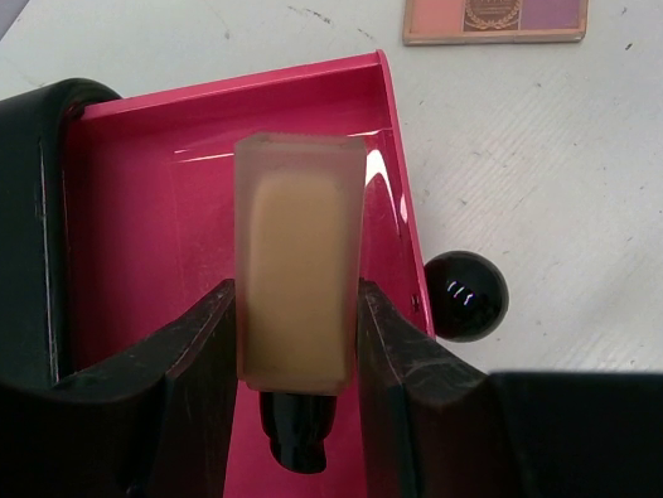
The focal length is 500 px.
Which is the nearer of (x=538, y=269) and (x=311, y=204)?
(x=311, y=204)

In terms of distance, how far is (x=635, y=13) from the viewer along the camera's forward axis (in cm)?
28.2

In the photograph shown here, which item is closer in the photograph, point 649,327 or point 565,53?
point 649,327

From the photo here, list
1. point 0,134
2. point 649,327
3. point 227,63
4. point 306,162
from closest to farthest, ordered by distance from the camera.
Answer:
point 306,162, point 0,134, point 649,327, point 227,63

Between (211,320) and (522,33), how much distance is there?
0.891 ft

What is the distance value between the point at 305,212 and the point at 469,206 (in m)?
0.195

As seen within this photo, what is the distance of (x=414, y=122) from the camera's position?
0.309 meters

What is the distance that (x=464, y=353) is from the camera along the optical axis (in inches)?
11.44

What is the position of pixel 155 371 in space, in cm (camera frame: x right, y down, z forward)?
(-2.8, 2.0, 7.9)

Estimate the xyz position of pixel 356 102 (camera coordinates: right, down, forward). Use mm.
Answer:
(9, -53, 179)

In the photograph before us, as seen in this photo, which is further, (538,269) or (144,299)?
(538,269)

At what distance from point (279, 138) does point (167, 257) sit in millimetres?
88

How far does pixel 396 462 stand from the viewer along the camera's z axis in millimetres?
73

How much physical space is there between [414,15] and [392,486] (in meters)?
0.300

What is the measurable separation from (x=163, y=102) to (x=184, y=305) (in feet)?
0.252

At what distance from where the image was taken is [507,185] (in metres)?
0.292

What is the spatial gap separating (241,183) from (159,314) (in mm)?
92

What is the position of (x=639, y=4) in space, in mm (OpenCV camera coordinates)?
(176, -140, 281)

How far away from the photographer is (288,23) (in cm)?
33.8

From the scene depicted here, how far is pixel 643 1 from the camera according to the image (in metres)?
0.281

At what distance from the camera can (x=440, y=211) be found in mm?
301

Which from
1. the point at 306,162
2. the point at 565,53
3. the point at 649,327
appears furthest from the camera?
the point at 565,53

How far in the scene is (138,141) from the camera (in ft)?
0.630
